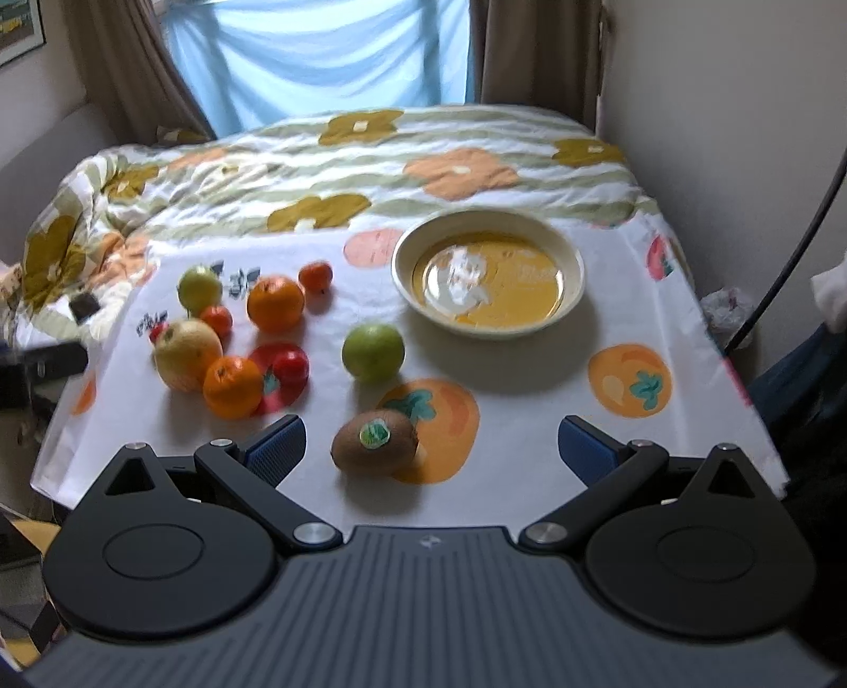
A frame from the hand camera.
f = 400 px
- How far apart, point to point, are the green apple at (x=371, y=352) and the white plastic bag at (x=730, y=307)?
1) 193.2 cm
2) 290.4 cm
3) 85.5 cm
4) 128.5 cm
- 3) 85.5 cm
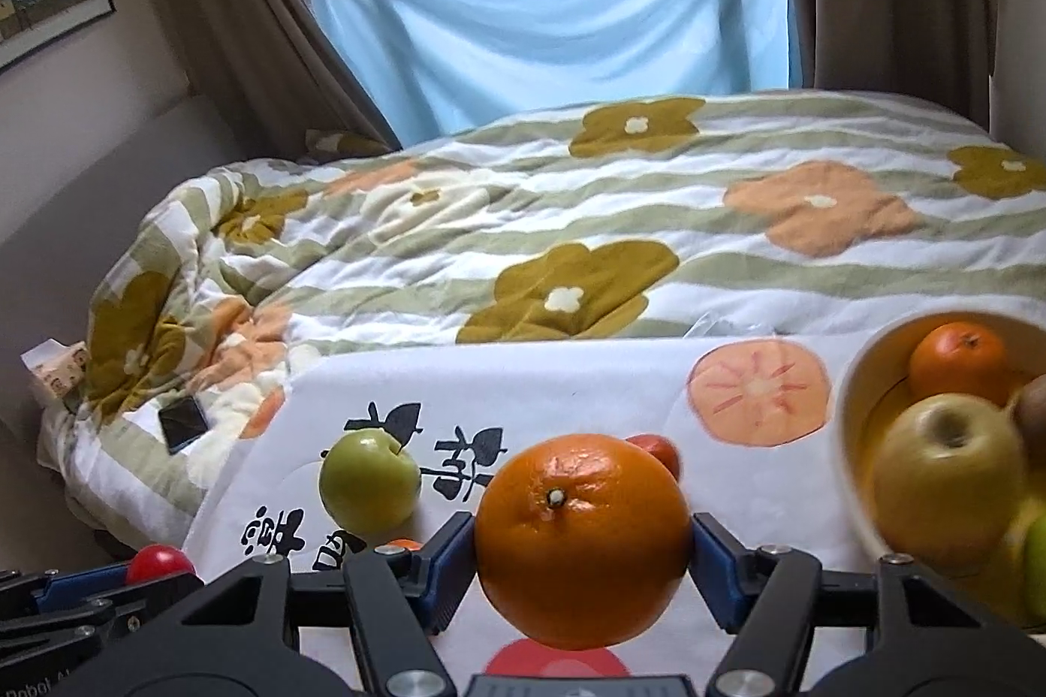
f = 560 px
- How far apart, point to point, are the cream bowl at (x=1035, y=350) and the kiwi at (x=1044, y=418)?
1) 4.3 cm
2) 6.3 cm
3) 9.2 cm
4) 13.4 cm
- 2) 6.3 cm
